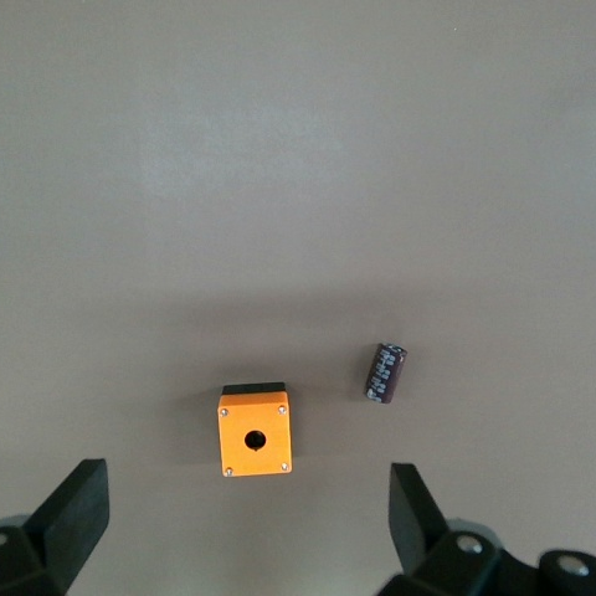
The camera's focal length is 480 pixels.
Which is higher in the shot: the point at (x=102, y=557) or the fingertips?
the fingertips

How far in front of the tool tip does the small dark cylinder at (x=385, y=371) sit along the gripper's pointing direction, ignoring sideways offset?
35.5 centimetres

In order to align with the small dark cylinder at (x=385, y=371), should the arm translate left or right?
right

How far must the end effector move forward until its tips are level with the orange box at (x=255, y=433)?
33.0 centimetres

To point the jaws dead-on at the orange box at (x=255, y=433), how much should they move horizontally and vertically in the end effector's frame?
left 1.8 centimetres; down 12.0 centimetres

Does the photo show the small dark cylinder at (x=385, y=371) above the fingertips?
yes

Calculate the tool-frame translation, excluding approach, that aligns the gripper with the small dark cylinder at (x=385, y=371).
right 12.4 centimetres; down 6.0 centimetres

